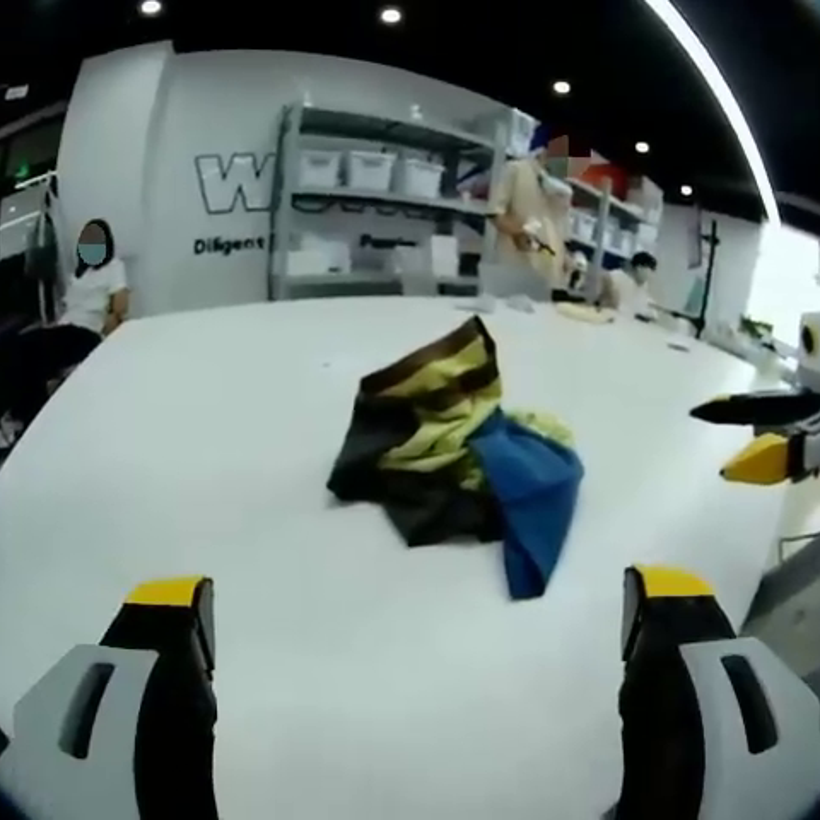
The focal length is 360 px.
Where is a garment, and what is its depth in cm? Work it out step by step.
Position in the image: (433, 451)
Edges: (358, 390), (574, 497)
Size in pixels = √((574 − 358)² + (497 − 390)²) = 241 px
True size ≈ 19.5 cm
Depth = focal length × true size / size in pixels = 360 × 19.5 / 241 = 29.1 cm
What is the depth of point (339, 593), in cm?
20.2
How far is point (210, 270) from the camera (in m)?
2.147
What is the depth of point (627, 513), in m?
0.286
